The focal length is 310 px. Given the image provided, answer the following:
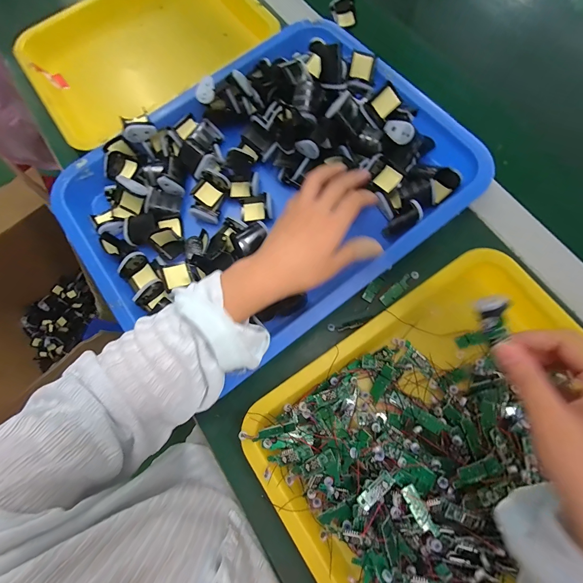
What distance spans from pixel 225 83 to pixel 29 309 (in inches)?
41.21

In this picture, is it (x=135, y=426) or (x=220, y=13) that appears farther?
(x=220, y=13)

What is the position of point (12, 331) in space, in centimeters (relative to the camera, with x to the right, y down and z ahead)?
(-87.5, 12.6, 95.7)

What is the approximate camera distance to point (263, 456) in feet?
0.93

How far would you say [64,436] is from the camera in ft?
0.71

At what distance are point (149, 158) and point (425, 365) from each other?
41.6 centimetres

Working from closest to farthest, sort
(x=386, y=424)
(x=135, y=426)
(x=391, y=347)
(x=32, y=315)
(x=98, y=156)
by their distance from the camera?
1. (x=135, y=426)
2. (x=386, y=424)
3. (x=391, y=347)
4. (x=98, y=156)
5. (x=32, y=315)

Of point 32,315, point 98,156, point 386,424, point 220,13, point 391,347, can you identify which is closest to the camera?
point 386,424

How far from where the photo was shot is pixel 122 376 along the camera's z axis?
25.1 centimetres

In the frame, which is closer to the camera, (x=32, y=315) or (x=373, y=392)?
(x=373, y=392)

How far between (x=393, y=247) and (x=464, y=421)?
0.18m

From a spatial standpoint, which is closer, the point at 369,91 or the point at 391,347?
the point at 391,347

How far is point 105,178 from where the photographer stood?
384 mm

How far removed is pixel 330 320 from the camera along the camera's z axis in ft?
1.13

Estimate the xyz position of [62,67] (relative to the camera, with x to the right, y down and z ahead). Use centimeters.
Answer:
(-34.8, -34.1, 46.5)

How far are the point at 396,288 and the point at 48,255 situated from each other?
1.08 meters

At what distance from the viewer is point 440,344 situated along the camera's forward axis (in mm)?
327

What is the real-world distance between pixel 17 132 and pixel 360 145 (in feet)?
3.35

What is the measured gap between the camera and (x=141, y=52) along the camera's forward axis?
50.0 centimetres

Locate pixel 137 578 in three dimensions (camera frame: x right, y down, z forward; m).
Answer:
(-0.095, 0.178, 0.189)

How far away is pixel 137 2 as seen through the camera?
1.534ft

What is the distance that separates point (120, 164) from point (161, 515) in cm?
38.7

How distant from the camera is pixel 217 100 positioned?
1.300 ft
